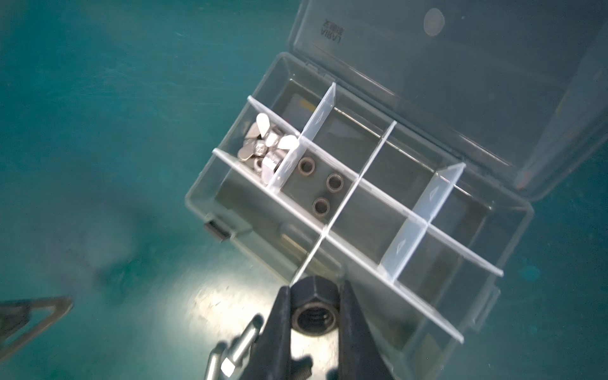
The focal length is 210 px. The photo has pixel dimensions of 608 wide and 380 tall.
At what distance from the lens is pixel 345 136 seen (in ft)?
0.87

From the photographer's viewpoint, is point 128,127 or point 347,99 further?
point 128,127

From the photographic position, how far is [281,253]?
26.2 centimetres

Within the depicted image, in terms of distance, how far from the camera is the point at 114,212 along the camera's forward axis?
294 mm

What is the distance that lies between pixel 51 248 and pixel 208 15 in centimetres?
37.9

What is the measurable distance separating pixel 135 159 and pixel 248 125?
183 mm

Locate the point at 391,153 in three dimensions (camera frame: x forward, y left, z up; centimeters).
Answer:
(25.6, -10.7, 3.3)

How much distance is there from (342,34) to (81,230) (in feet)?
1.37

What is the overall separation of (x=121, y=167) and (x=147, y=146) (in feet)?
0.15

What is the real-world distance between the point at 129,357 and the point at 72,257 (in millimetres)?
151

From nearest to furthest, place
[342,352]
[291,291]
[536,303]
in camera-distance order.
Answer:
[342,352]
[291,291]
[536,303]

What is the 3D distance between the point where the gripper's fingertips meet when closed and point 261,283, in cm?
18.6

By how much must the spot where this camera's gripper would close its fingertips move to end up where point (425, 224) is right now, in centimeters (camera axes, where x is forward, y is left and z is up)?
(9.9, -11.1, 1.6)

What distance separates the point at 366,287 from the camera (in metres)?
0.25

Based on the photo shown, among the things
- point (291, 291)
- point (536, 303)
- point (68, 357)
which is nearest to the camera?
point (291, 291)

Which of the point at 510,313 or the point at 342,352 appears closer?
the point at 342,352

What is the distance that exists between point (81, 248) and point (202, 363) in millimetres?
223

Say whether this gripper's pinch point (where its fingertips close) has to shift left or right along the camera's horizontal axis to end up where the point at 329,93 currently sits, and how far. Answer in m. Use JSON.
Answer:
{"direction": "right", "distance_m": 0.027}

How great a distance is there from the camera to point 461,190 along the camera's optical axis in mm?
244

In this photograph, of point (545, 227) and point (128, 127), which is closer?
point (545, 227)

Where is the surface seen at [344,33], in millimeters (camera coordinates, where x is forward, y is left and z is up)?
(230, -45, 151)

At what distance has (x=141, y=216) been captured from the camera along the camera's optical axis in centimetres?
28.9

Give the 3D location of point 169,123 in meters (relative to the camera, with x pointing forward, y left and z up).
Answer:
(0.297, 0.186, 0.077)

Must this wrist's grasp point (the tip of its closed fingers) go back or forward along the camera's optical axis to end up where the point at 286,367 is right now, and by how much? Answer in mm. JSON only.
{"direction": "back", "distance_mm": 34}

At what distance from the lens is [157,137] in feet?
0.97

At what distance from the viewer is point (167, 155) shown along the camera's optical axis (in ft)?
0.96

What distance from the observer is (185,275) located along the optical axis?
274 millimetres
